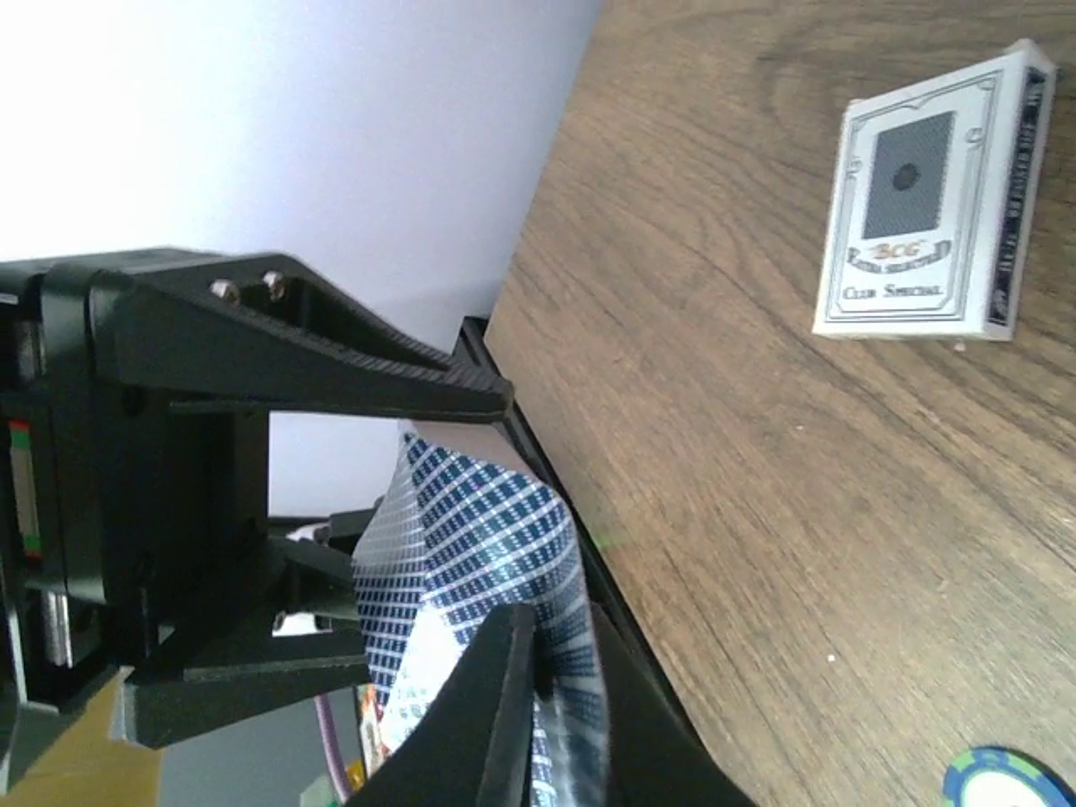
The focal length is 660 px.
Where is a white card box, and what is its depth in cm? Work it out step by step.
Pixel: (938, 158)
Edges: (912, 337), (953, 73)
Apparent span = sqrt((953 - 912)^2 + (337 - 73)^2) = 267 px
Physical span: about 8.9 cm
Distance = focal length * physical span / apparent span = 660 * 8.9 / 267 = 22.0 cm
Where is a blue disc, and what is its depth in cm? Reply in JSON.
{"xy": [987, 777], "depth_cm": 20.3}
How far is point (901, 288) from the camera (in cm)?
22.7
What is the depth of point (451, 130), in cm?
54.5
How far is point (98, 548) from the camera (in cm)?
13.0
